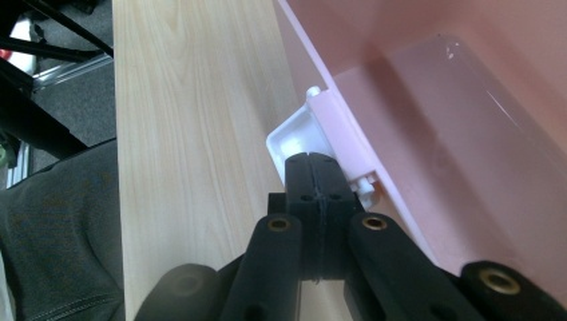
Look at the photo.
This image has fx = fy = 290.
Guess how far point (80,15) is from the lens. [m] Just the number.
1.244

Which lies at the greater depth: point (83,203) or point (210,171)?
point (83,203)

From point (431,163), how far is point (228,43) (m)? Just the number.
0.212

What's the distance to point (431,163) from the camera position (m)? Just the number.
0.209

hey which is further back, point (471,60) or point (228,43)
point (228,43)

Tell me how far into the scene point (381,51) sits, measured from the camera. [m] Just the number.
0.242

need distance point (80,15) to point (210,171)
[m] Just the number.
1.441

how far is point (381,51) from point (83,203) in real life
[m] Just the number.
0.340

